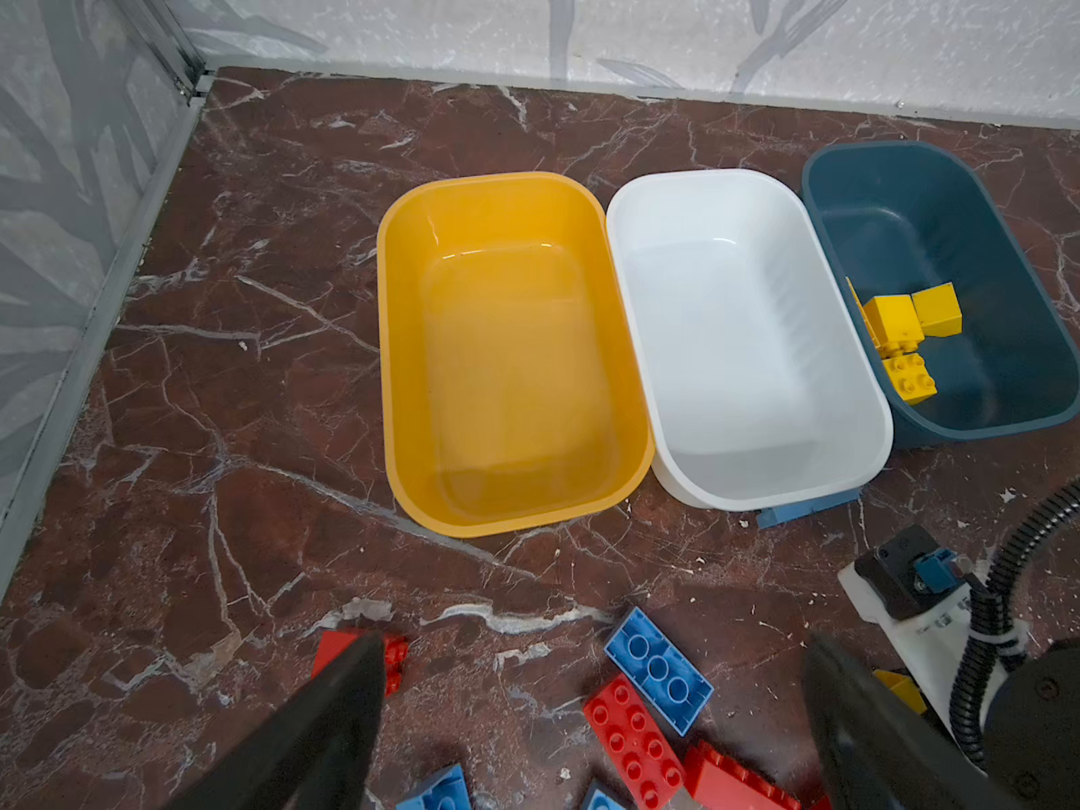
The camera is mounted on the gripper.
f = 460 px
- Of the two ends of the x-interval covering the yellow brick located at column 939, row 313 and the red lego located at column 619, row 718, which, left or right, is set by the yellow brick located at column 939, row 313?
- Right
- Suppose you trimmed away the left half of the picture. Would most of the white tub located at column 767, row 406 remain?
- Yes
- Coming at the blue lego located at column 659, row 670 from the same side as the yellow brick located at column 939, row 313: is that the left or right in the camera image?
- Right
